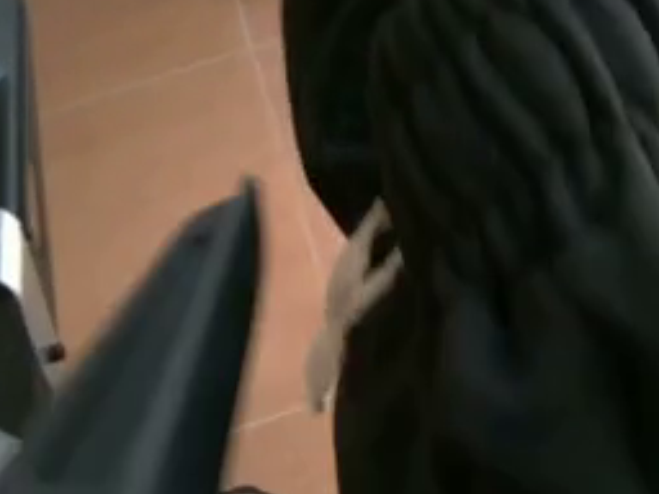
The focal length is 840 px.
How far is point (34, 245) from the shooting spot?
1.642 ft

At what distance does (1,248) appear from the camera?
1.542 feet

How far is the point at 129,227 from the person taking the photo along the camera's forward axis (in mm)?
1544

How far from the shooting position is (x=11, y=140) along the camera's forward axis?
51.9cm

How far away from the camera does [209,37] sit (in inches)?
71.44

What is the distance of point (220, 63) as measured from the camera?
176.0cm

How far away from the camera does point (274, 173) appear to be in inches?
60.79

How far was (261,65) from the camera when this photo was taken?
1735 millimetres

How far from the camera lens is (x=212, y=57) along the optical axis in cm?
177.5
